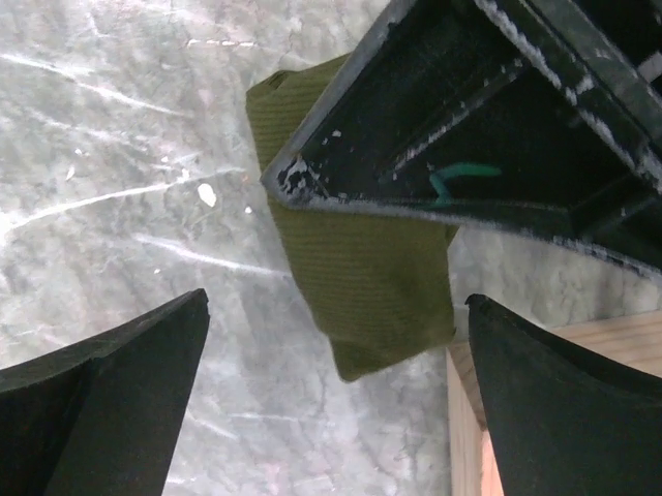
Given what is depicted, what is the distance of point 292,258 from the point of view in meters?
0.14

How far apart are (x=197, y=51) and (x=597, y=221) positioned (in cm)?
12.6

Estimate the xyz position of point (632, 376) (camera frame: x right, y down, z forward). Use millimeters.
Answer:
(53, 23, 76)

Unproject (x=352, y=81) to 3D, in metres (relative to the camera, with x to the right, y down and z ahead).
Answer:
(0.005, -0.038, 0.101)

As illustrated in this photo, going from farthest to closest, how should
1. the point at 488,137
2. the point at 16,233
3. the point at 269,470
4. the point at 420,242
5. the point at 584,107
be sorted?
the point at 269,470
the point at 16,233
the point at 420,242
the point at 488,137
the point at 584,107

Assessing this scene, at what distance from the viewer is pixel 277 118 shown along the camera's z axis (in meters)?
0.13

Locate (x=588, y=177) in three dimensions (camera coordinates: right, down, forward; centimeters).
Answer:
(5.7, -1.6, 9.7)

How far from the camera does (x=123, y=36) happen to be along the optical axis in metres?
0.14

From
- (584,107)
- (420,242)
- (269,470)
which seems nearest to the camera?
(584,107)

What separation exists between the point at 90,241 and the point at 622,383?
171mm

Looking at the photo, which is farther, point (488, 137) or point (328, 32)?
point (328, 32)

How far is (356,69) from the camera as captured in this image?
9.8 centimetres

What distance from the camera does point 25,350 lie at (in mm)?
189

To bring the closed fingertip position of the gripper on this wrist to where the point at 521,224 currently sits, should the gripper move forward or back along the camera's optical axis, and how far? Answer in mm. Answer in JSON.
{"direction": "back", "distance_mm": 45}

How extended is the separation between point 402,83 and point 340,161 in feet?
0.09

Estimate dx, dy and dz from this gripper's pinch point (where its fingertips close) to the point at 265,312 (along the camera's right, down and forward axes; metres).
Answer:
(-0.028, 0.009, 0.037)

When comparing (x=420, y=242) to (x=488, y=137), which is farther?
(x=420, y=242)

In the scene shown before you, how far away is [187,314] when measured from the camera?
0.14 metres

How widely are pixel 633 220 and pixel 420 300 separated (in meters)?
0.07

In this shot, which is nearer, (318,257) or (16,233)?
(318,257)

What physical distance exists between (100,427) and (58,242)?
0.10 meters

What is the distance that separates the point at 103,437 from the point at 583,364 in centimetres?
9.5

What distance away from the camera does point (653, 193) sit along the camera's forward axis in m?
0.09

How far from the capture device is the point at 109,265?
174 mm

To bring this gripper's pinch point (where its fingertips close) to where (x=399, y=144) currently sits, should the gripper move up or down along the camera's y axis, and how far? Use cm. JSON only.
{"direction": "up", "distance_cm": 4.4}

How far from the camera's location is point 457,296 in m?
0.19

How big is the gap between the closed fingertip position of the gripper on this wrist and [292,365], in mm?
62
